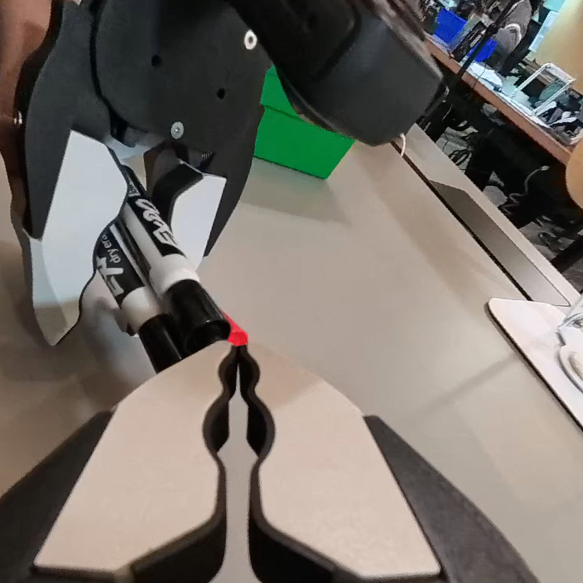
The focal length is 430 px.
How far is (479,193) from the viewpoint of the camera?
0.816 m

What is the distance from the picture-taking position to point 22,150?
0.460ft

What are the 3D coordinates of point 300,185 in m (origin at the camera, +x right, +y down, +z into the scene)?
(0.003, -0.103, 0.486)

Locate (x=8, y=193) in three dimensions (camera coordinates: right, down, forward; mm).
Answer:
(-177, -57, 261)

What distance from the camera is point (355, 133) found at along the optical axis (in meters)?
0.124

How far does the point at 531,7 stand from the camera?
211.5 centimetres

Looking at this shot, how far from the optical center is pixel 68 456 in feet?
0.245

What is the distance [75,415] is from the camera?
0.179m

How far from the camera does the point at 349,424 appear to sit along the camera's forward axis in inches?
3.67

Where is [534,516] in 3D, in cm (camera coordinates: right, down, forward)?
(16.2, 15.7, 28.8)

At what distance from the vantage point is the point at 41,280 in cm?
16.2

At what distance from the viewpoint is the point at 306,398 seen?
10.1cm
